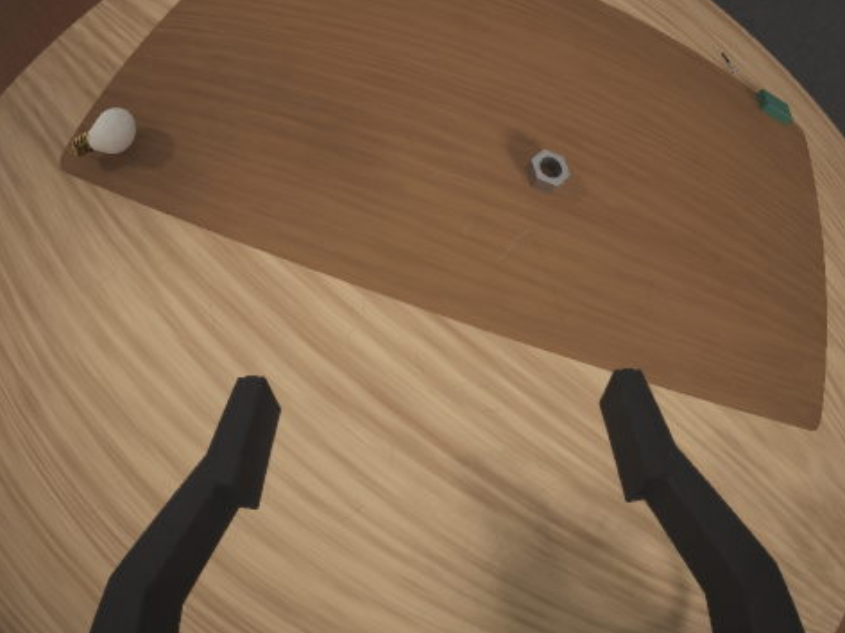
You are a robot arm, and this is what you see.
If the hand keeps moving straight where it points, how far until the fingertips are level with the block?
Still 23 cm.
how far left or right do the fingers have to go to be in line with the bulb
About 17 cm left, I think.
From the wrist camera, does the nut show up left or right of the gripper?
Confirmed: right.
How deep is the bulb relative to the fingertips, in the gripper's pointing direction?
It's 11 cm.
What's the distance between the gripper's fingertips and the surface at <702, 260>?
Close to 20 cm.
Is the block leftward or rightward of the gripper?
Right for the block.
Sideways, where's the surface at <72, 392> compared to the fingertips?
Should be 18 cm left.
